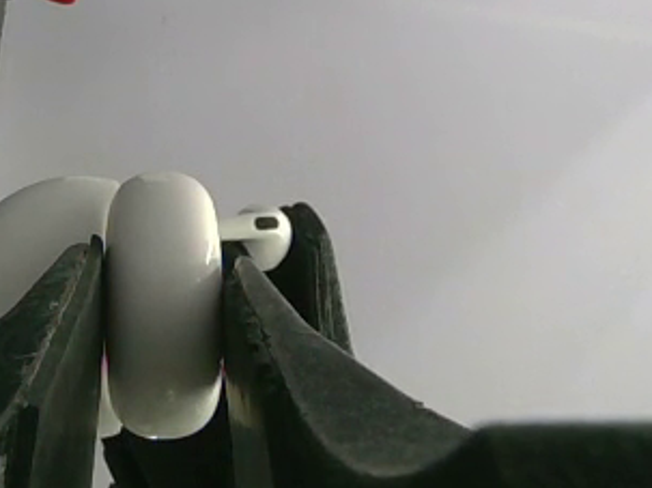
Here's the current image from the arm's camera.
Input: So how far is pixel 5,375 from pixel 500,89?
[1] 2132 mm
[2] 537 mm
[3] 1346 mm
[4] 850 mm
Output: 4
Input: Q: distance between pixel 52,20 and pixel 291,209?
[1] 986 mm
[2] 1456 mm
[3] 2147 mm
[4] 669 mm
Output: 4
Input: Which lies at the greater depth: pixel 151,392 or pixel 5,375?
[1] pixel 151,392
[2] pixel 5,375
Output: 1
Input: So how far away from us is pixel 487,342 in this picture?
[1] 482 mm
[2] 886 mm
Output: 2
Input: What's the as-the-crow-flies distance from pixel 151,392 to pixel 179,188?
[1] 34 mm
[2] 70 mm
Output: 1
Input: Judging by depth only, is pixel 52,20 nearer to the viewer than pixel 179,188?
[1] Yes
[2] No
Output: 2
